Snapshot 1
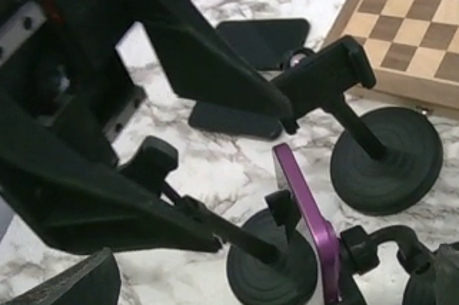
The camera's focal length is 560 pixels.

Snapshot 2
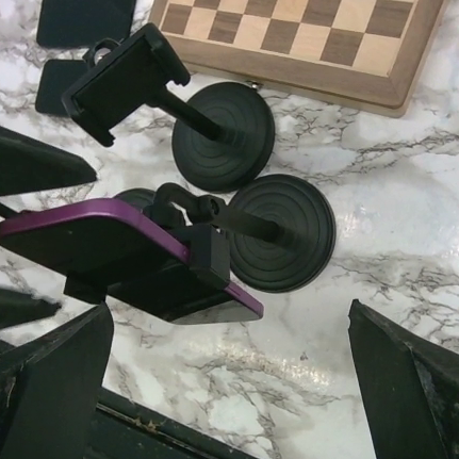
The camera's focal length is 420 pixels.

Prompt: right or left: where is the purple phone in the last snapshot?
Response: Left.

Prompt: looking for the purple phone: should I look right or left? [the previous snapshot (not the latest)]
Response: Right.

